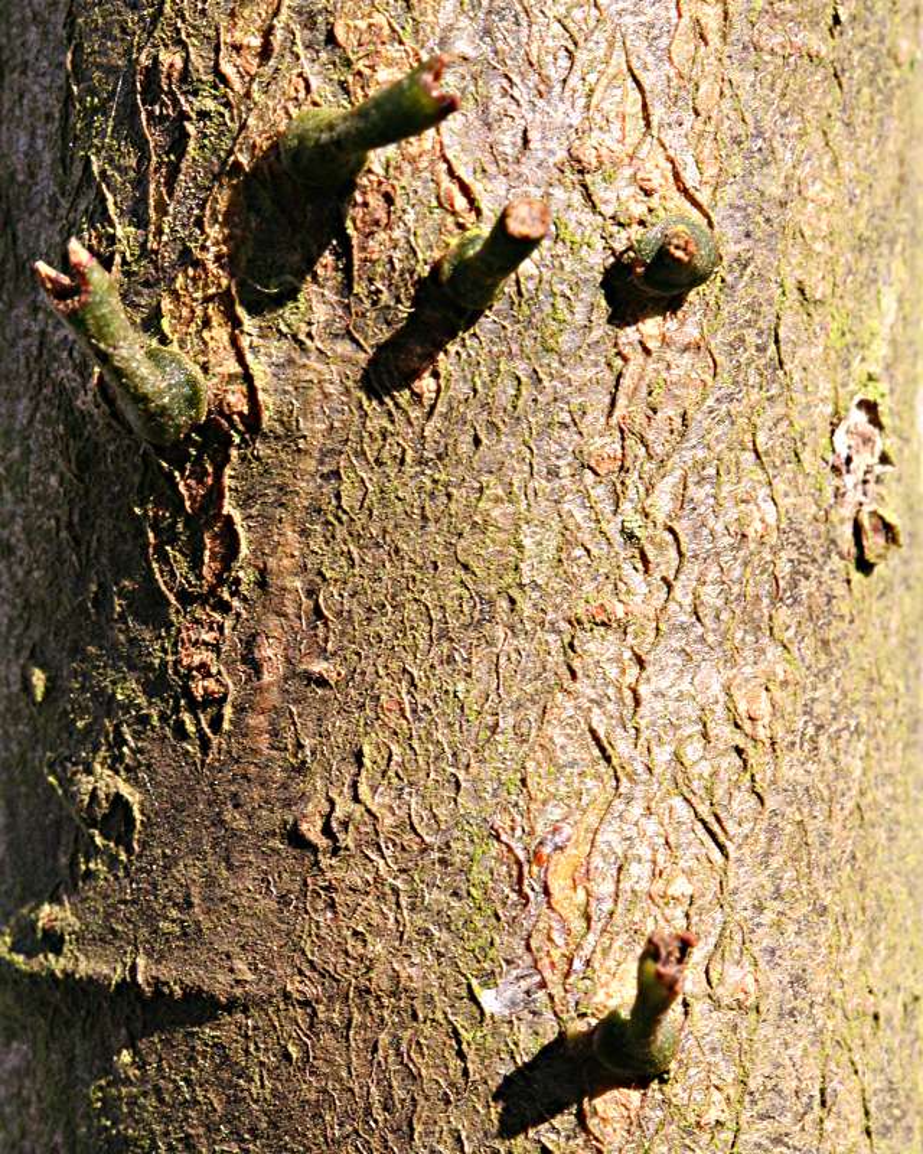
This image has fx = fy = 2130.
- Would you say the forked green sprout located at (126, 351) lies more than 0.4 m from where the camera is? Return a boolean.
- False
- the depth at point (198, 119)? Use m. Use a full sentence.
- The depth at point (198, 119) is 0.266 m.
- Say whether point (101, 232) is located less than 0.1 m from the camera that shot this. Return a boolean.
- False
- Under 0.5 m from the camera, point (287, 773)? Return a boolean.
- True
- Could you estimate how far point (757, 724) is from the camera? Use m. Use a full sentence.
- Point (757, 724) appears at a camera distance of 0.277 m.
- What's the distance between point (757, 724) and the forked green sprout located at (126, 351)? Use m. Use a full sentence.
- The direct distance between point (757, 724) and the forked green sprout located at (126, 351) works out to 0.094 m.
